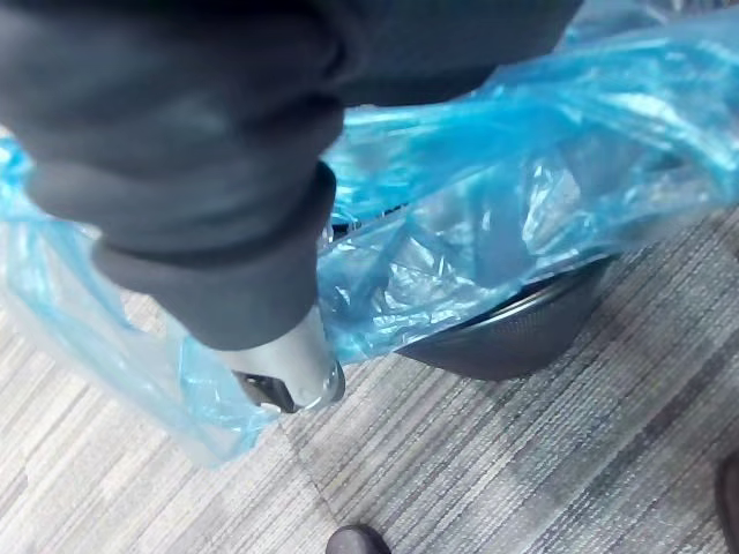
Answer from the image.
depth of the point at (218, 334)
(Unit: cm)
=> The camera is 8.2 centimetres from the point at (218, 334).
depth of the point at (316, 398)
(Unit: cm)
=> The camera is 11.5 centimetres from the point at (316, 398).
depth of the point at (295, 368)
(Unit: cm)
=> The camera is 9.7 centimetres from the point at (295, 368).
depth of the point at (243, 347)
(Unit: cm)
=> The camera is 8.8 centimetres from the point at (243, 347).
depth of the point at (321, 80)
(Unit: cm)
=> The camera is 5.4 centimetres from the point at (321, 80).
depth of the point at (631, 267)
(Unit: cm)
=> The camera is 35.1 centimetres from the point at (631, 267).
